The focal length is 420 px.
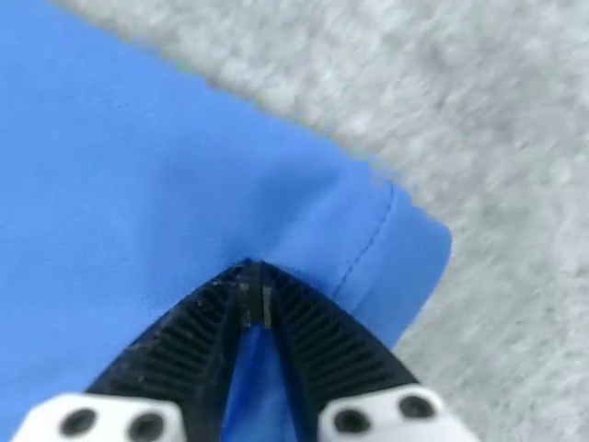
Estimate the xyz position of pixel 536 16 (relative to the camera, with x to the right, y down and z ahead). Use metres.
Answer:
(0.067, -0.055, 0.114)

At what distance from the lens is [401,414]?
0.245ft

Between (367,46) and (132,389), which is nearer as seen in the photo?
(132,389)

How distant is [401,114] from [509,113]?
0.107 ft

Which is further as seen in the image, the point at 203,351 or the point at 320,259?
the point at 320,259

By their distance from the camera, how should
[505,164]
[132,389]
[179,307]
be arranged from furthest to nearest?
[505,164], [179,307], [132,389]

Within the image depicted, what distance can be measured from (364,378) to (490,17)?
0.322 ft

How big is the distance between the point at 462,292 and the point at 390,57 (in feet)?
0.25

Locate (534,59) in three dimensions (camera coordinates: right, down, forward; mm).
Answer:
(69, -44, 117)

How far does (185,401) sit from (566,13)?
5.43 inches

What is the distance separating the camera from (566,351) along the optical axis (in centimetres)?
14.6

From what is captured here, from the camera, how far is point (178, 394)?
83 millimetres

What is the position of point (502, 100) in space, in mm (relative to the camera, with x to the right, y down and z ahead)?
(60, -33, 119)

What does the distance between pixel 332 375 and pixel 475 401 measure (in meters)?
0.09

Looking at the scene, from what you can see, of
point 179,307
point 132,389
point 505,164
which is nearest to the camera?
point 132,389

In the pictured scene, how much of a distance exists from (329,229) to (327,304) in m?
0.02

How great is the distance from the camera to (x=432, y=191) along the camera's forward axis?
123mm

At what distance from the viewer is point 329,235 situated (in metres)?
0.12

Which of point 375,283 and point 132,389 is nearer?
point 132,389

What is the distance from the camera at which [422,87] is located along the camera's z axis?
0.11m

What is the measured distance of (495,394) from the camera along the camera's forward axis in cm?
14.6

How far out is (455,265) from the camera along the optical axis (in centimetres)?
13.0

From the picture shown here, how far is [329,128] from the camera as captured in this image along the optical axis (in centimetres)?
11.3
